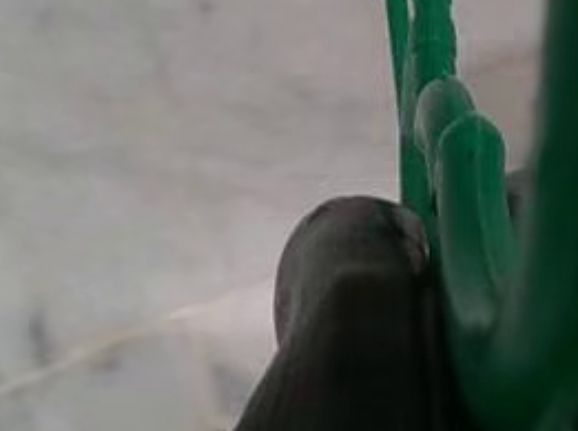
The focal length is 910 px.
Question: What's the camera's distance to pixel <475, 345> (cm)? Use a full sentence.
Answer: Looking through the camera, pixel <475, 345> is about 7.0 cm away.

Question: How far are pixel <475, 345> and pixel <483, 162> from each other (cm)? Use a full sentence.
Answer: Going straight from pixel <475, 345> to pixel <483, 162> covers 2.0 cm.

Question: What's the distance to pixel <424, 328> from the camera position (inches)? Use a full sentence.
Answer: From where the picture was taken, pixel <424, 328> is about 2.8 in away.

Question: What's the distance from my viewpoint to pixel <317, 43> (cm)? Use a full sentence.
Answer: The depth of pixel <317, 43> is 60.7 cm.

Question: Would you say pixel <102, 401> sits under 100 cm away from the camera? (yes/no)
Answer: yes

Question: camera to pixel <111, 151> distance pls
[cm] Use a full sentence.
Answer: The estimated depth of pixel <111, 151> from the camera is 66.4 cm.

